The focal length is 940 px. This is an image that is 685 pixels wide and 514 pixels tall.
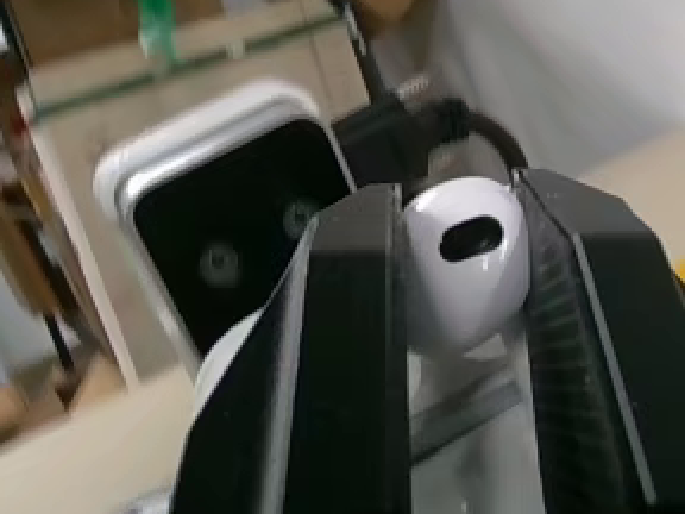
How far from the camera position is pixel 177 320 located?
0.181 metres

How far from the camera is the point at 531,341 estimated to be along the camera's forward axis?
0.294 ft

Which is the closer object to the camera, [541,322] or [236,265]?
[541,322]

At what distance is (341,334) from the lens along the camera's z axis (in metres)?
0.069

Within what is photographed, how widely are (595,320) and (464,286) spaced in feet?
0.078

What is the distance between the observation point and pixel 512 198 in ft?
0.314

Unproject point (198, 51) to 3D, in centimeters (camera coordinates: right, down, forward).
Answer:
(-16.3, -23.5, 106.3)

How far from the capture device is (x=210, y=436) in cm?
6.8

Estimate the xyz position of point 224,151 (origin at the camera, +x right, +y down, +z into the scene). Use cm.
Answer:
(-2.2, -2.0, 17.8)

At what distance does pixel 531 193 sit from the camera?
93 millimetres

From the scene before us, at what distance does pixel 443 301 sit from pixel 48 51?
1.034 metres

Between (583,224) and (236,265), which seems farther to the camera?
(236,265)

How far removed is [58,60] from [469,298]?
1033 millimetres

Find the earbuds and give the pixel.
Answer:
[467, 255]

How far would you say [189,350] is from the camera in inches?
7.21

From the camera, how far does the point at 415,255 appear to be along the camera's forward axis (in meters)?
0.093

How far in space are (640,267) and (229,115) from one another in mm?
124
